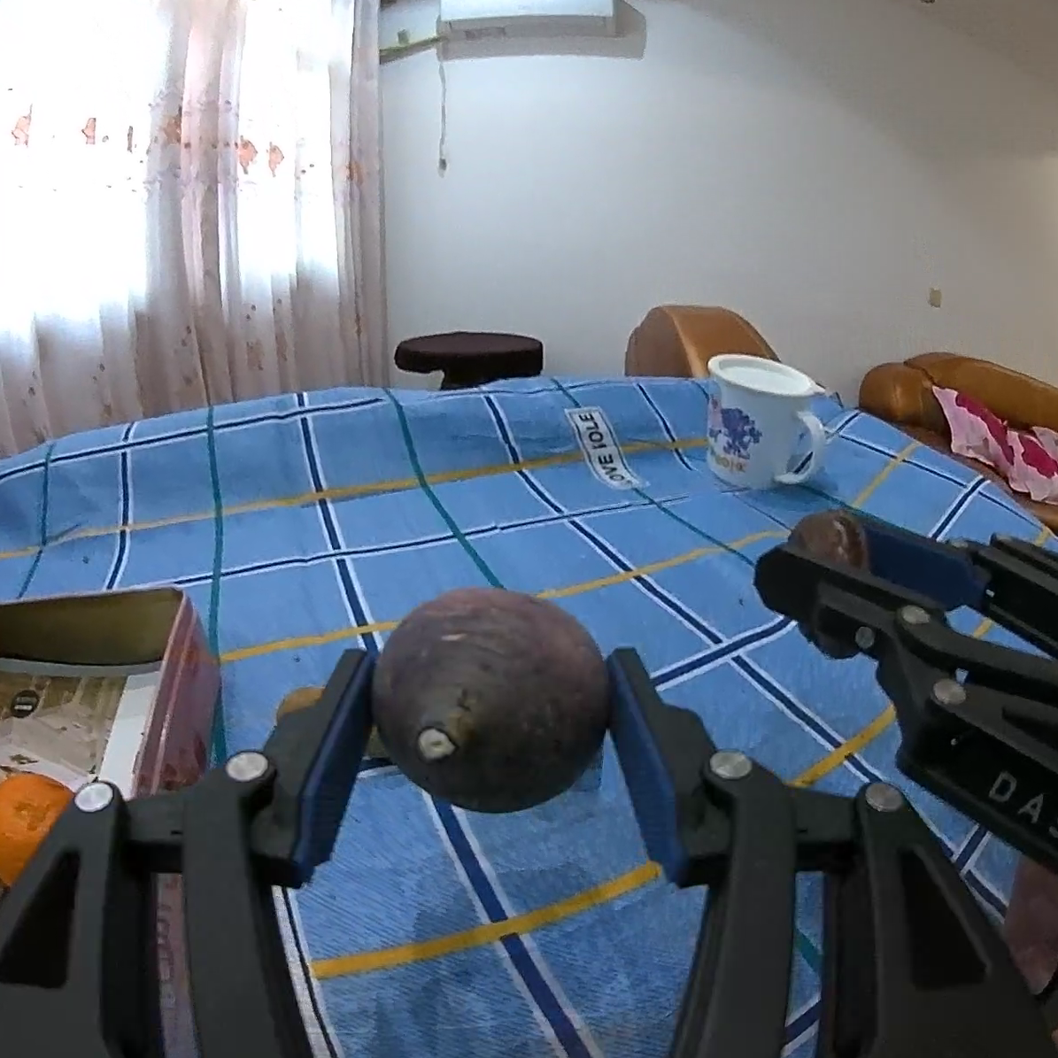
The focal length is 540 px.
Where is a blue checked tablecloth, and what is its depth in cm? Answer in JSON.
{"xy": [417, 495], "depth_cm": 39.3}
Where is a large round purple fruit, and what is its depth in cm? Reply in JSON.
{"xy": [492, 712], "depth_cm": 9.1}
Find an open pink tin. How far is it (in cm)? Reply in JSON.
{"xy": [187, 681], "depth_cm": 17.9}
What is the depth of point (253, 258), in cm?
148.1
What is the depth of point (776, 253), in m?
2.075
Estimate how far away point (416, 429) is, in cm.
41.9
